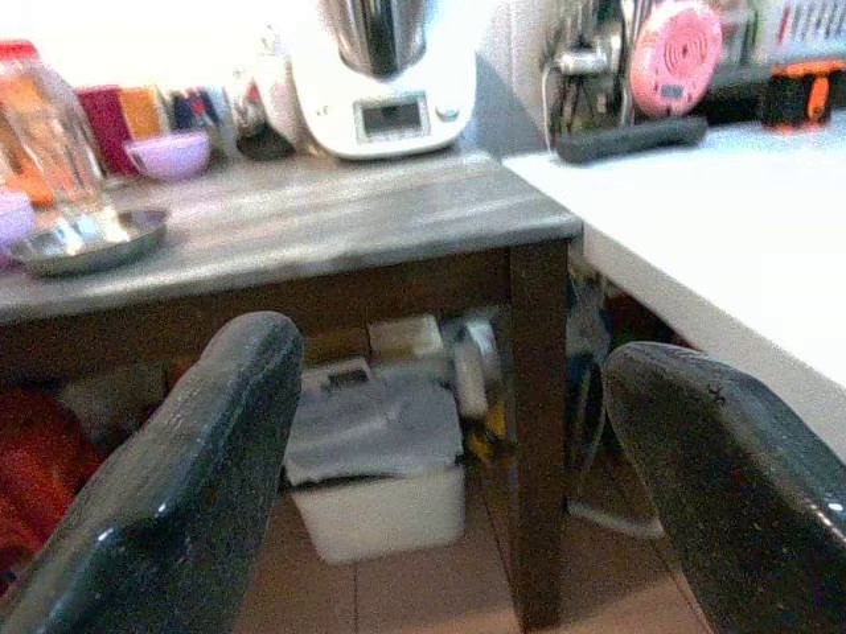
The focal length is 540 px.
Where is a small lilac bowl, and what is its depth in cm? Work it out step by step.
Pixel: (172, 157)
Edge pixels: (136, 163), (210, 151)
Apparent size = sqrt((210 - 136)**2 + (163 - 151)**2) = 75 px
Actual size ~ 12.2 cm
Distance = focal length * actual size / apparent size = 540 * 12.2 / 75 = 87.8 cm
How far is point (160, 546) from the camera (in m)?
0.055
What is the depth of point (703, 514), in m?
0.076
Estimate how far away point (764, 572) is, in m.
0.065
